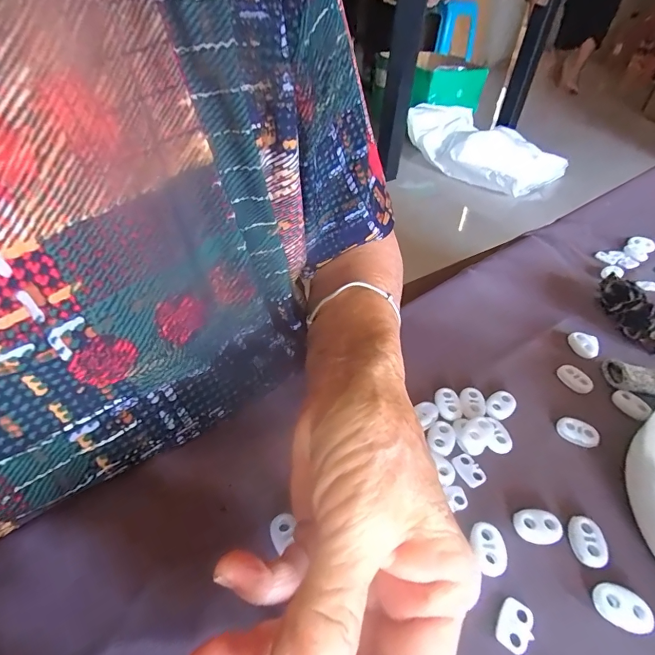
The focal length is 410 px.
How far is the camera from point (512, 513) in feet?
0.68

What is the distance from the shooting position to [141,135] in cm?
15.1

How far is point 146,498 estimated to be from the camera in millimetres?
201

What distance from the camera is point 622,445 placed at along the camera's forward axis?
233mm

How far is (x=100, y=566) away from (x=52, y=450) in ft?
0.18

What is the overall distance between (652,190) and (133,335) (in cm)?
63.4

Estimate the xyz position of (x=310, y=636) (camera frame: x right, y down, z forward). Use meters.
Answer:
(-0.005, 0.085, 0.111)

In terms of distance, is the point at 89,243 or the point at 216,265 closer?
the point at 89,243

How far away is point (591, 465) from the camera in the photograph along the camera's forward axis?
0.748 ft

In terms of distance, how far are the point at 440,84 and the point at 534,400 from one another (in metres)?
2.03

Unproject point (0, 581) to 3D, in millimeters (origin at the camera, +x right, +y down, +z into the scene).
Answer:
(-140, 109, 174)

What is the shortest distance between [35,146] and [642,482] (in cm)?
29.2

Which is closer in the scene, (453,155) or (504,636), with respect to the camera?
(504,636)

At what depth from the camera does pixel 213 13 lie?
0.16 m

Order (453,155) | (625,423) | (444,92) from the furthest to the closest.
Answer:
(444,92) → (453,155) → (625,423)

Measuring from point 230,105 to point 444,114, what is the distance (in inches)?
81.31

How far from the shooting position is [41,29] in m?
0.12

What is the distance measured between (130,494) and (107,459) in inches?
0.87

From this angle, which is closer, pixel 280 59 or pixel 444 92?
pixel 280 59

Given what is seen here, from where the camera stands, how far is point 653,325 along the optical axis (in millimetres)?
295

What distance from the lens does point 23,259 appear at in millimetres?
136

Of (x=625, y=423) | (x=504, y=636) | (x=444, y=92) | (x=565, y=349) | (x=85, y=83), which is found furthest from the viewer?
(x=444, y=92)

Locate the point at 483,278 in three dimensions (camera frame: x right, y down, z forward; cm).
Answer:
(13.6, -4.2, 35.1)
